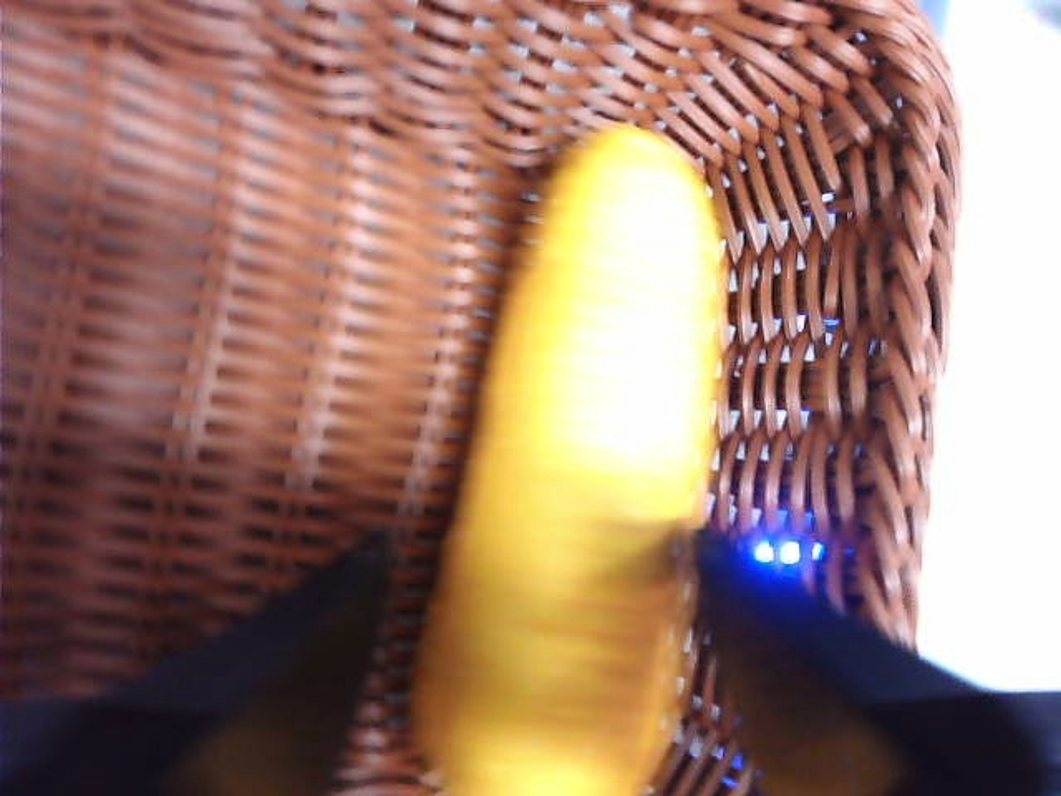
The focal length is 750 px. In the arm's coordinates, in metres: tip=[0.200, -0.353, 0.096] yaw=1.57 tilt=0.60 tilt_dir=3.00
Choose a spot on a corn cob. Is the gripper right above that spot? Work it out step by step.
Corn cob: pixel (589, 499)
Going straight down, the gripper lands at: (540, 552)
Gap right in the picture ≈ 0.009 m
Gap up in the picture ≈ 0.010 m
Picture right, in the arm's axes = (cos(yaw), sin(yaw)) = (cos(1.57), sin(1.57)) = (0.001, 1.000)
Picture up, in the arm's axes = (-sin(yaw), cos(yaw)) = (-1.000, 0.001)
Move = gap right × picture right + gap up × picture up = 0.009 × (0.001, 1.000) + 0.010 × (-1.000, 0.001) = (-0.010, 0.009) m
Target = tip + move = (0.200, -0.353) + (-0.010, 0.009) = (0.190, -0.344) m
Length of the move = √((-0.010)² + 0.009²) = 0.013 m
Lined up (within 0.02 m)? 0.013 < 0.02, so yes
